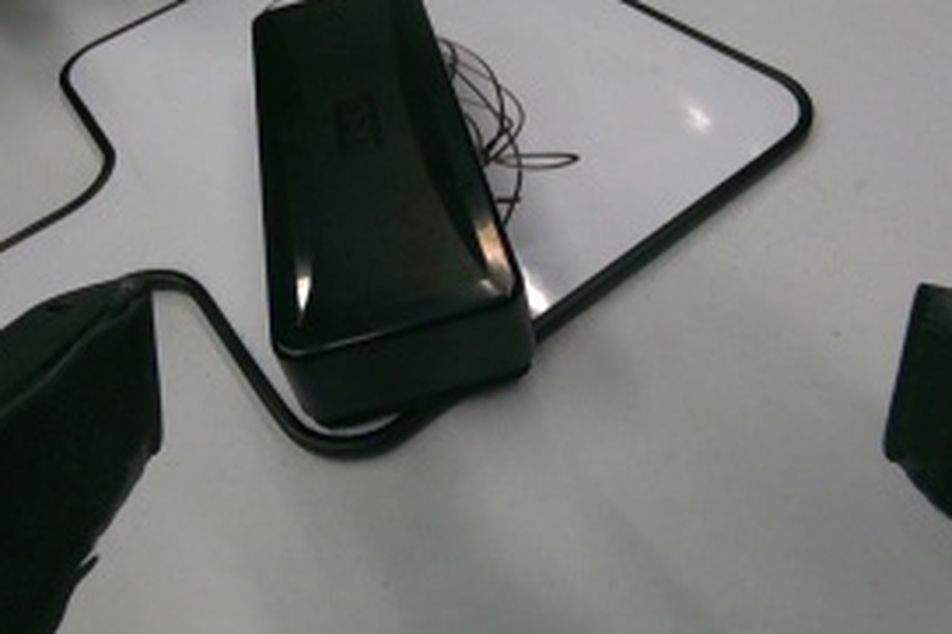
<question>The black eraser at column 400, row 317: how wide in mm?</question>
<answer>48</answer>
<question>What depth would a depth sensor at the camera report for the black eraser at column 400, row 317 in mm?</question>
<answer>142</answer>
